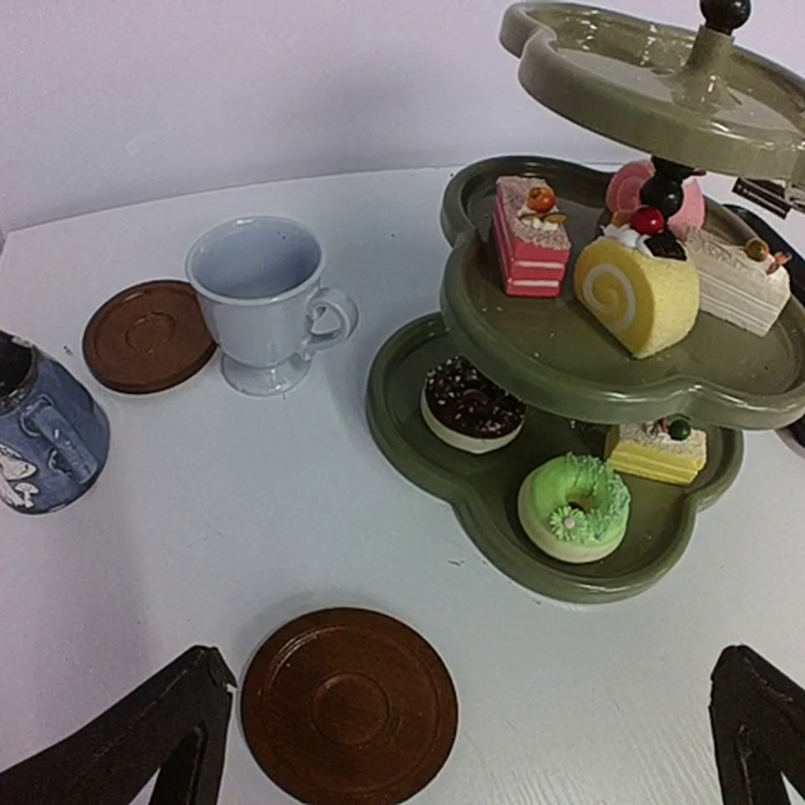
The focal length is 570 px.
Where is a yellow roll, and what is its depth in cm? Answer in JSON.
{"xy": [638, 294], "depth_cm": 24.6}
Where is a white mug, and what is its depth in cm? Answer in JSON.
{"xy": [264, 302], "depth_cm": 30.2}
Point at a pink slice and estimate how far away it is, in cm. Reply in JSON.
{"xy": [530, 238], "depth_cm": 25.9}
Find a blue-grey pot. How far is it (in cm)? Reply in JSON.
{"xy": [29, 428], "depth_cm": 24.6}
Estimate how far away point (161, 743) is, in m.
0.068
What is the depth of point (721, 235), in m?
0.356
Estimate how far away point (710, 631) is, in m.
0.319
